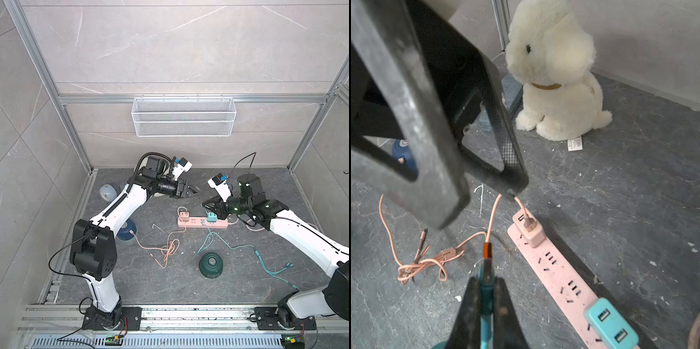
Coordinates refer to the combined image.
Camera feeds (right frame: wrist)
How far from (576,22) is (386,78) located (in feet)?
0.913

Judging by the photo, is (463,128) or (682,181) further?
(682,181)

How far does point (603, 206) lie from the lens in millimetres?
340

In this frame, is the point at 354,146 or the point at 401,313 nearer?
the point at 354,146

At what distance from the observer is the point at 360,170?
0.191ft

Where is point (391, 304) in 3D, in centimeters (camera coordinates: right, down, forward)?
(-23.3, 21.2, 30.3)

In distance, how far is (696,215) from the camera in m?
0.318

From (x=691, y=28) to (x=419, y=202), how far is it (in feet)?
1.616

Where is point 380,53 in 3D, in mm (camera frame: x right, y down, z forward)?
(-38, -30, 45)

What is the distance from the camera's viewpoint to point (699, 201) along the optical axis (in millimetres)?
327

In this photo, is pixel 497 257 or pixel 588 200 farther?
pixel 588 200

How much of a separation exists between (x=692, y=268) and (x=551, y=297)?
0.178 metres

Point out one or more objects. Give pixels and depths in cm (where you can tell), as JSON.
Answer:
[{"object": "power strip", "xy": [556, 272], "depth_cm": 27.5}, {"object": "pink cable", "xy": [448, 252]}]

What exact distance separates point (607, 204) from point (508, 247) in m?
0.171

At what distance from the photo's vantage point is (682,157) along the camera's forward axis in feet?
1.193

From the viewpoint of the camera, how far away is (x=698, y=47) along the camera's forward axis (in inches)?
15.01

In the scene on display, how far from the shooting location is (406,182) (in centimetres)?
5.6

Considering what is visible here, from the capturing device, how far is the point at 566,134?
38.9cm
